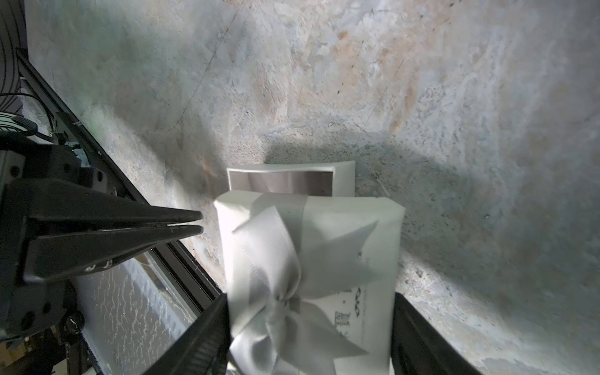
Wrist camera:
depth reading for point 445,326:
116 mm
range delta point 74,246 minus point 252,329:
31 mm
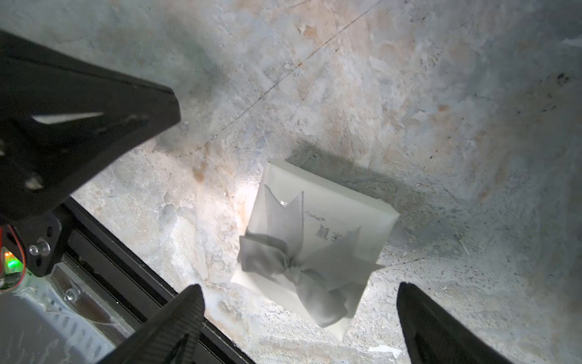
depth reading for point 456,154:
124 mm
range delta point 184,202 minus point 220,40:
22 mm
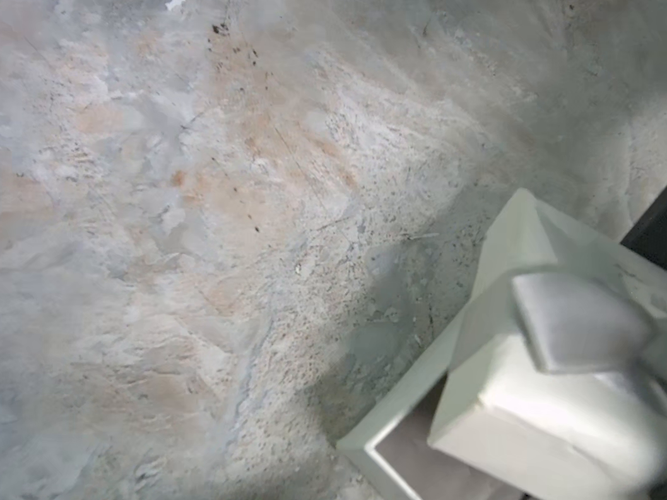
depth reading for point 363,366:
129 mm
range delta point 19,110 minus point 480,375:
64 mm
